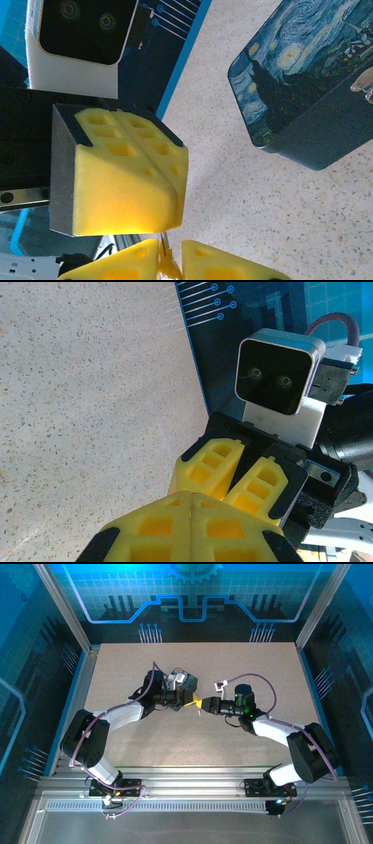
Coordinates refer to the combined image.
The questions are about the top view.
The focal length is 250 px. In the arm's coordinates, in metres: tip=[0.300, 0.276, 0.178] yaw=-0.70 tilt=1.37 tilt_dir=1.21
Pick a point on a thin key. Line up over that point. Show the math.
Thin key: at (166, 262)
Where the gripper would land: (170, 252)
Offset right in the image ≈ 0.003 m
Offset up in the image ≈ -0.005 m
Image right, in the arm's axes = (cos(yaw), sin(yaw)) = (cos(-0.70), sin(-0.70)) = (0.765, -0.644)
Image up, in the arm's axes = (-sin(yaw), cos(yaw)) = (0.644, 0.765)
Move = offset right × image right + offset up × image up = 0.003 × (0.765, -0.644) + (-0.005) × (0.644, 0.765) = (-0.001, -0.006) m
Target = tip + move = (0.300, 0.276) + (-0.001, -0.006) = (0.299, 0.270) m
Length of the move = √((-0.001)² + (-0.006)²) = 0.006 m
Lined up to begin with (within 0.02 m)? 0.006 < 0.02, so yes
